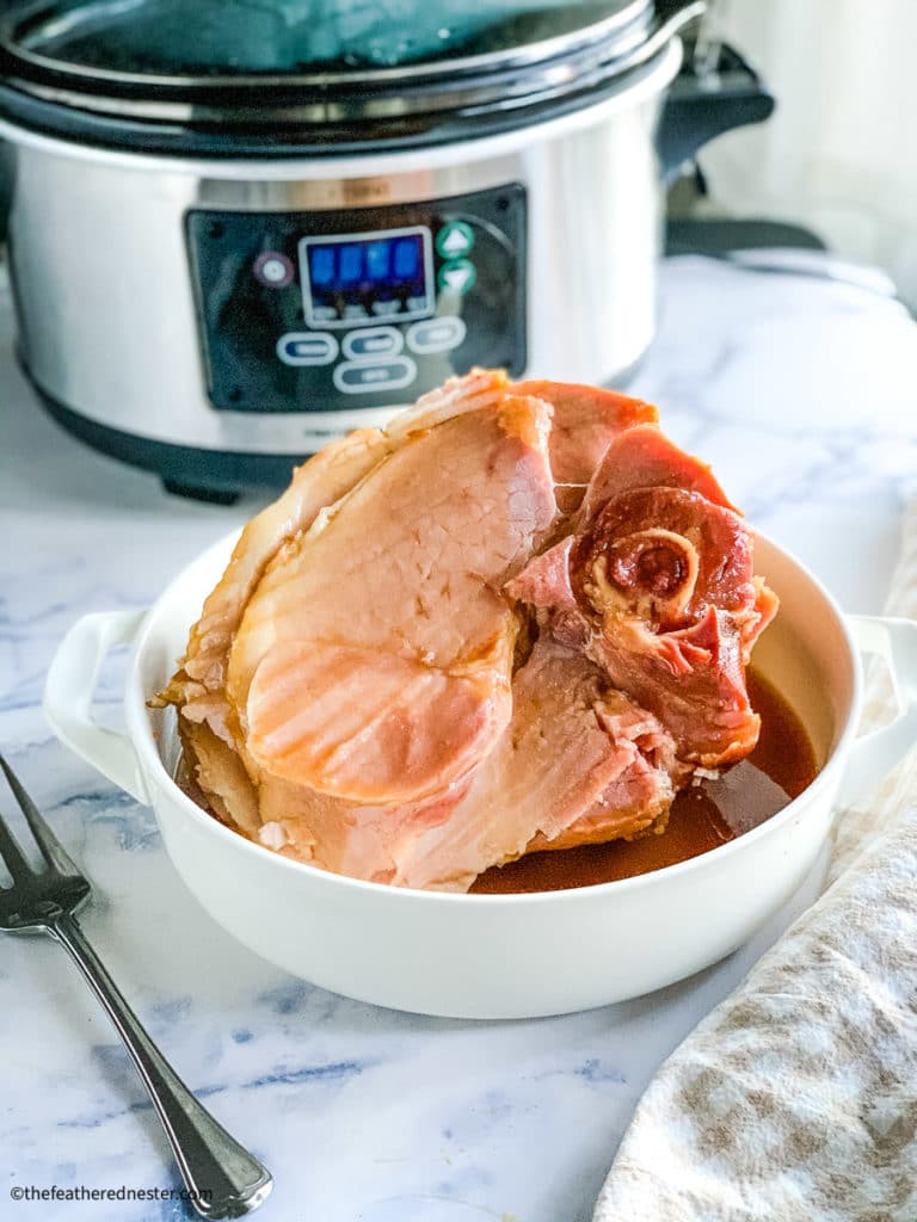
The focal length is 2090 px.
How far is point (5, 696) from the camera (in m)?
0.940
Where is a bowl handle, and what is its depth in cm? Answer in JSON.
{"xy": [82, 690], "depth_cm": 80.6}
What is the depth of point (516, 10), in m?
1.007
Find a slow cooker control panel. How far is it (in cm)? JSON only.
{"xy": [358, 301], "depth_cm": 96.4}
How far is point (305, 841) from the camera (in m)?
0.744
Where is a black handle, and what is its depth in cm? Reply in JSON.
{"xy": [708, 107], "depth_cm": 107.2}
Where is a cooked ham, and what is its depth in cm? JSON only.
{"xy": [472, 640], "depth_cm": 75.5}
